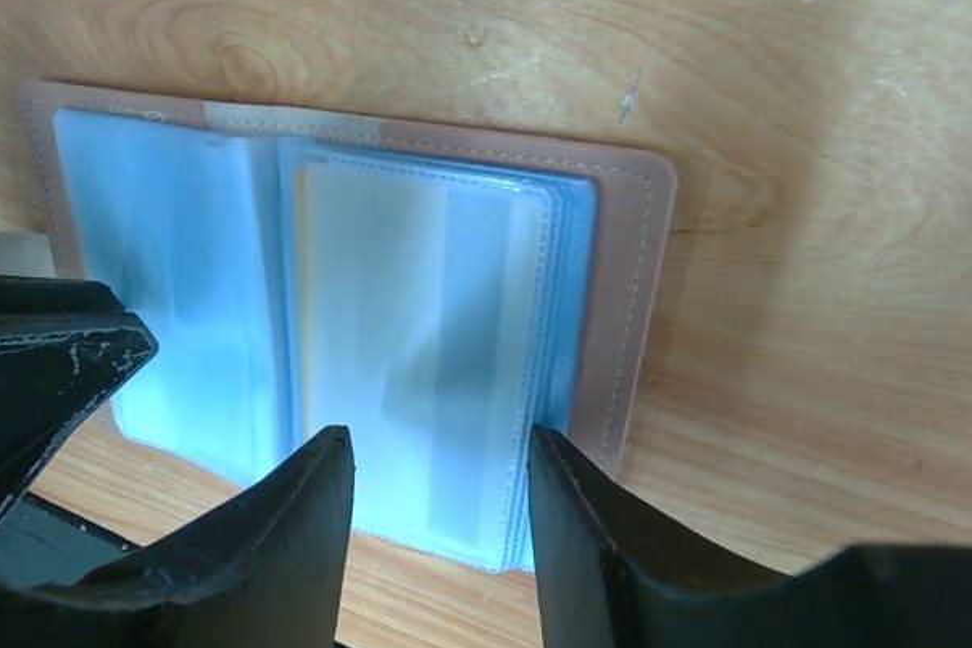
Say how far the tool tip is from the card holder located at (386,287).

3.5 cm

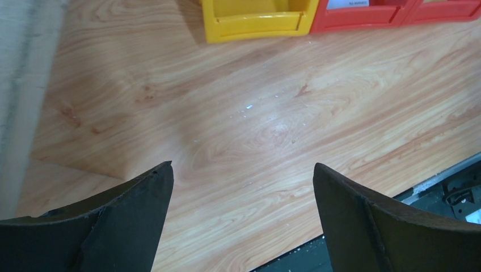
Say how far the tool tip is from the yellow plastic bin located at (237,19).

17.5 cm

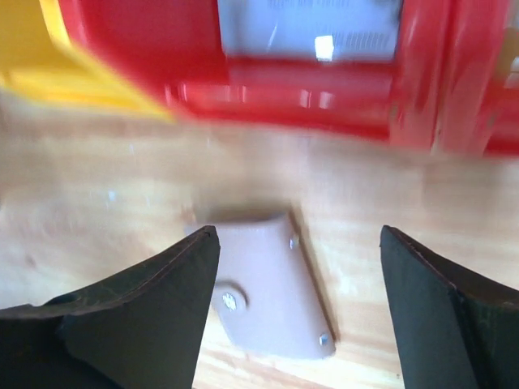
Say how far the tool tip is from the yellow plastic bin located at (19,53).

18.9 cm

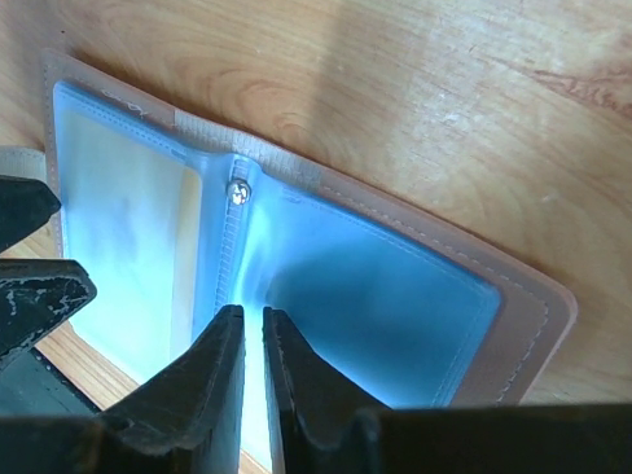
Say how far the tool tip is from the card holder located at (210,222).

2.8 cm

